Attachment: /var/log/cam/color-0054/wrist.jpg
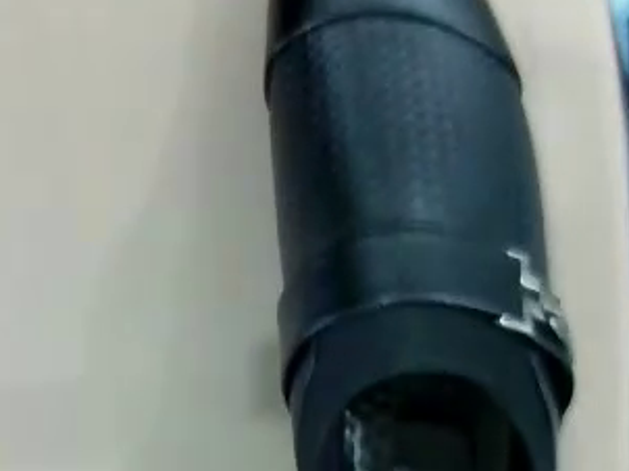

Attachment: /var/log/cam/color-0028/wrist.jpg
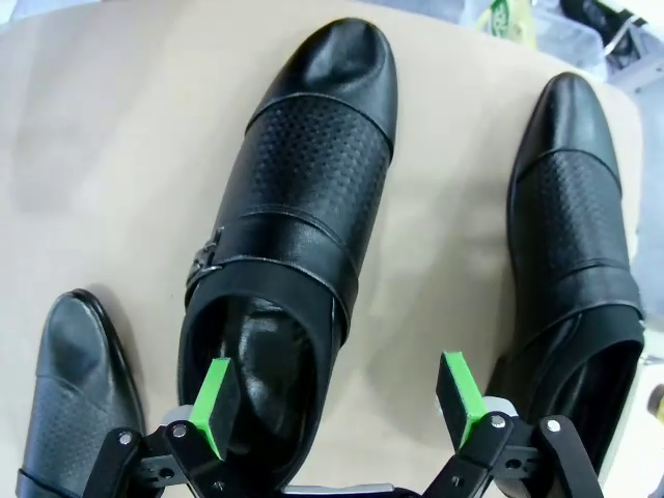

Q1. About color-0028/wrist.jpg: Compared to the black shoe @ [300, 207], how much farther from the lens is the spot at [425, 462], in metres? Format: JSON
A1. {"result_m": 0.079}

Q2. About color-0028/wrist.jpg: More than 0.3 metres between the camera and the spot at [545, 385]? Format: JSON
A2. {"result": false}

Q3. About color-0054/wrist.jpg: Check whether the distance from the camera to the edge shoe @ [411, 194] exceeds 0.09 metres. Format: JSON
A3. {"result": true}

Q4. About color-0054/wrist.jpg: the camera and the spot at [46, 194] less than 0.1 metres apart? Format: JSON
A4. {"result": false}

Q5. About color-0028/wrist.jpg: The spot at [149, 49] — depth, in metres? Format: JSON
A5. {"result_m": 0.224}

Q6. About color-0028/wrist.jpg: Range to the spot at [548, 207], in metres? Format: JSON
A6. {"result_m": 0.187}

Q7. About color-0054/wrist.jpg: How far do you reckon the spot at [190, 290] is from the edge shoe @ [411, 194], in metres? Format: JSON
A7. {"result_m": 0.106}

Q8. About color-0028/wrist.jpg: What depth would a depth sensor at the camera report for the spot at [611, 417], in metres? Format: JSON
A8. {"result_m": 0.158}

